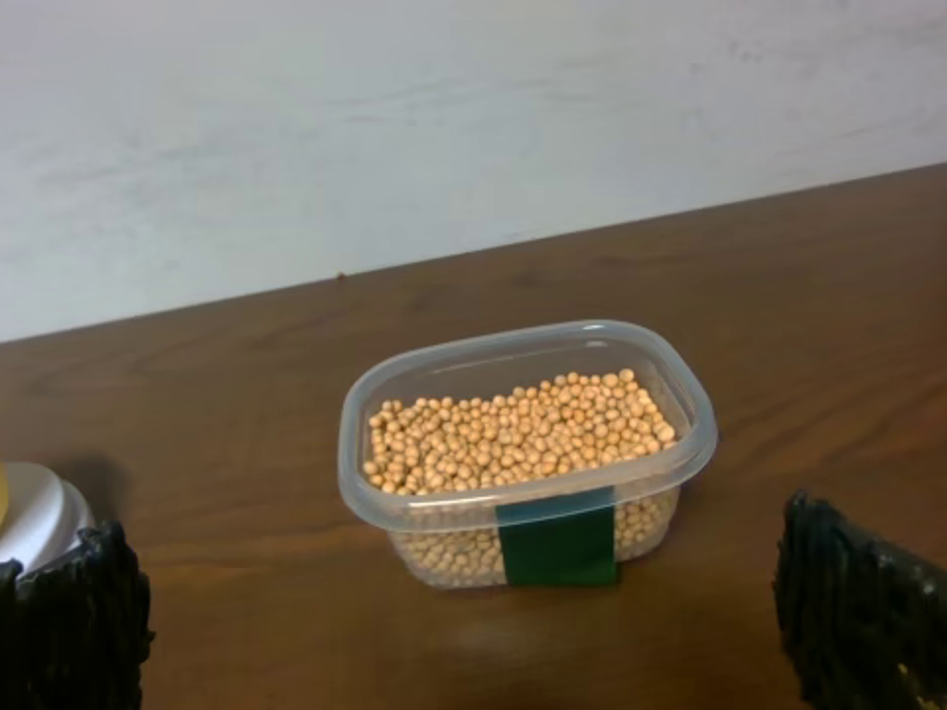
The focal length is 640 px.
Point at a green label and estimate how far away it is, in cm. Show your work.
Position in the image: (557, 549)
Opposite edges: (501, 542), (611, 536)
Size in the image = √((611 - 501)² + (542 - 536)²) = 110 px
Real size ≈ 4.6 cm
Depth = focal length · real size / size in the image = 640 · 4.6 / 110 = 26.8 cm
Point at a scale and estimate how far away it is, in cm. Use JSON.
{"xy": [48, 511], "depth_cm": 33.0}
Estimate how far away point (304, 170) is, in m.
0.562
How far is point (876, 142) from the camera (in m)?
0.596
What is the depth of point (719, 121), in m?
0.573
